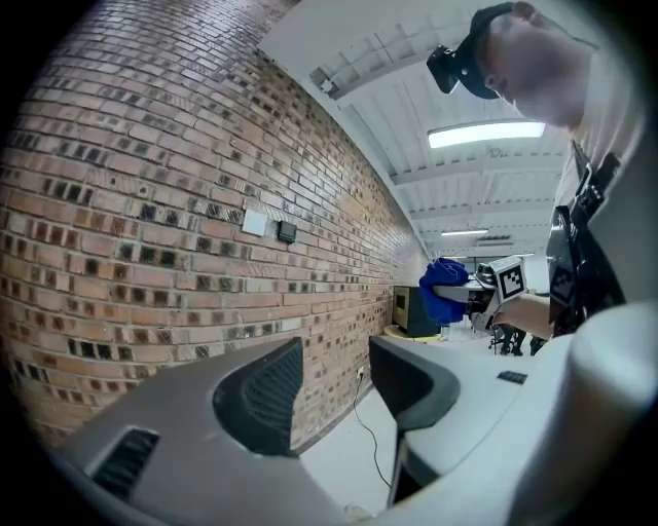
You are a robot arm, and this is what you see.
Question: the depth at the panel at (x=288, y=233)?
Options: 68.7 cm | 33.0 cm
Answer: 68.7 cm

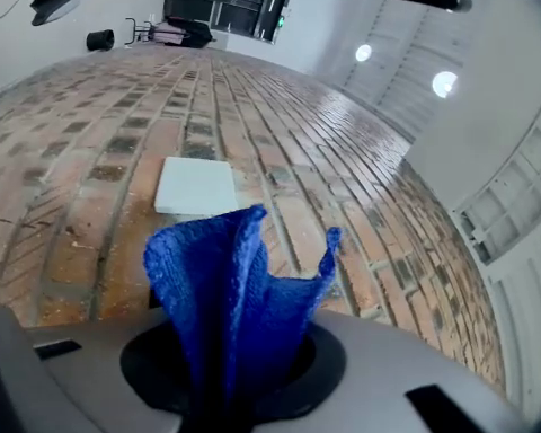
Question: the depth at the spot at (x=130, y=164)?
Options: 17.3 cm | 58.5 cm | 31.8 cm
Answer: 17.3 cm

